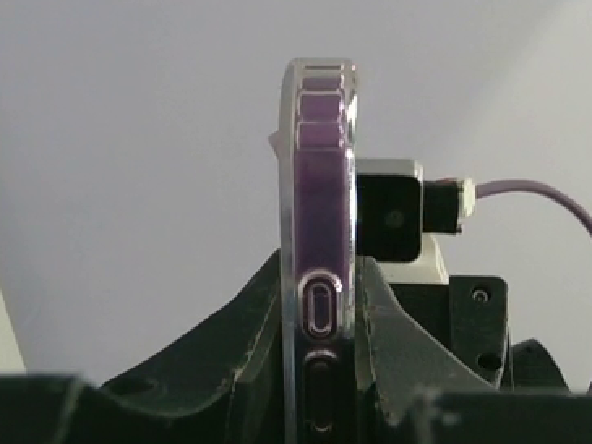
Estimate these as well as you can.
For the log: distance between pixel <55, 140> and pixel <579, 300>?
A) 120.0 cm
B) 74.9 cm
B)
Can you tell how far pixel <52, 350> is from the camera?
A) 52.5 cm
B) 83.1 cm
B)
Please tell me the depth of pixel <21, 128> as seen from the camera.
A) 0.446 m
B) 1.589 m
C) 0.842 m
C)
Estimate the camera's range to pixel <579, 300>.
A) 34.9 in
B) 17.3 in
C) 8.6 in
A)
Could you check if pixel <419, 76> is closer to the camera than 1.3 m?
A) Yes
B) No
A)
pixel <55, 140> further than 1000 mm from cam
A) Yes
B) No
B)
